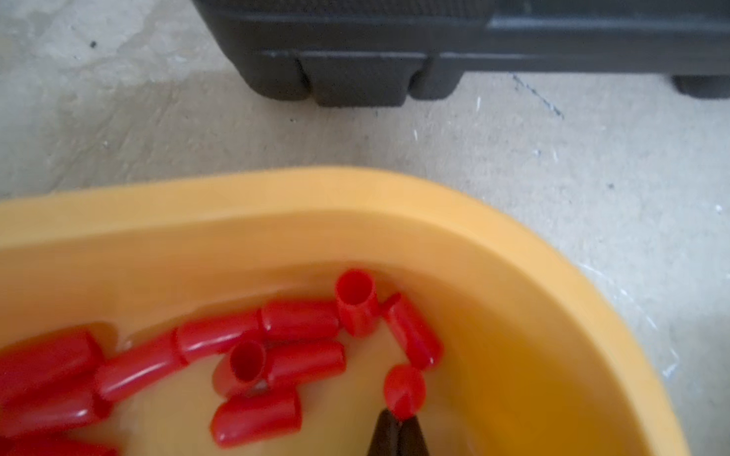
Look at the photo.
<question>The spot at x=477, y=451 or the spot at x=86, y=5, which one's closer?</question>
<answer>The spot at x=477, y=451</answer>
<question>closest to cam between the spot at x=552, y=137 and the spot at x=223, y=392?</question>
<answer>The spot at x=223, y=392</answer>
<question>Estimate depth: the black case @ x=494, y=28. [meters]</question>
<answer>0.080 meters</answer>
<question>distance camera the spot at x=283, y=320
[meters]</question>
<answer>0.095 meters</answer>
<question>what is distance of the spot at x=115, y=389 to the camera
[meters]</question>
<answer>0.093 meters</answer>
<question>The spot at x=621, y=299 is how far from the camera (meters)?</question>
<answer>0.109 meters</answer>
